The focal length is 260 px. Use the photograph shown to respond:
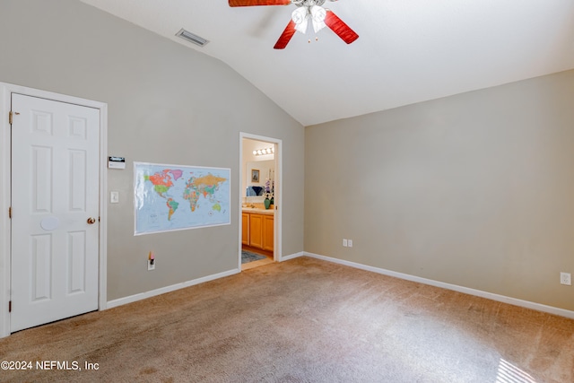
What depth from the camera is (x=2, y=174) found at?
2.24m

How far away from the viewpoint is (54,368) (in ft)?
6.15

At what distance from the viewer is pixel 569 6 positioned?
2.11 metres

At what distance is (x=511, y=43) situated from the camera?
2533 mm

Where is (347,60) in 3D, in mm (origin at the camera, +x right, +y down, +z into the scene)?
(734, -1587, 3203)

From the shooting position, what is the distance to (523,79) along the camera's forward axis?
9.50 feet

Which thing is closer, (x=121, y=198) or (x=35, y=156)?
(x=35, y=156)

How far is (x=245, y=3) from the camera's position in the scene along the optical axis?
1900 millimetres

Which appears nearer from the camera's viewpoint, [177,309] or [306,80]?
[177,309]

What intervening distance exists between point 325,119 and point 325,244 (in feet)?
7.30

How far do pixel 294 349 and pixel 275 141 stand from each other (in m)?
3.23

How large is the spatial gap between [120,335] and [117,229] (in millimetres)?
1098

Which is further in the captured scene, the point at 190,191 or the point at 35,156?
the point at 190,191

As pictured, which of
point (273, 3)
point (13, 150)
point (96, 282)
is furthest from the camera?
point (96, 282)

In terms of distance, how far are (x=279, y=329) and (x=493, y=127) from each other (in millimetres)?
3267

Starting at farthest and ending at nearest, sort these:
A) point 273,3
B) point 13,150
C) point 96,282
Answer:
point 96,282, point 13,150, point 273,3

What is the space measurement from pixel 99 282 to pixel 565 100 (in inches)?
203

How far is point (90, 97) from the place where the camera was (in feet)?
8.82

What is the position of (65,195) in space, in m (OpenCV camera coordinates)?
(-2.15, 0.03, 2.57)

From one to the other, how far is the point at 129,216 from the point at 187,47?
222cm

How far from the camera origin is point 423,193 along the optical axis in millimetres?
3633

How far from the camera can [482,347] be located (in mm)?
2156

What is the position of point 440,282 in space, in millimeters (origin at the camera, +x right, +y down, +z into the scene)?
(2024, 1192, 3479)
